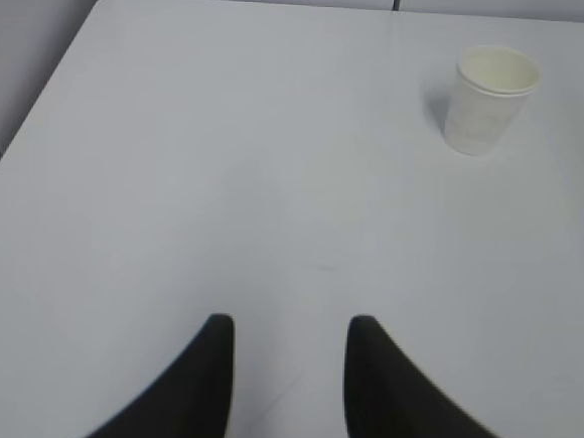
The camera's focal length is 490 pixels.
Give me the direct distance from the spot at (x=156, y=162) to the spot at (x=409, y=404). Give it in centimeters. 43.2 centimeters.
Which of these two is further from the camera: the spot at (x=409, y=404), the spot at (x=504, y=340)? The spot at (x=504, y=340).
Depth to the spot at (x=180, y=2), please. Give it in centimeters. 66.8 centimeters.
Ranking the spot at (x=48, y=105) and the spot at (x=479, y=288) by distance from the camera, which comes out farther? The spot at (x=48, y=105).
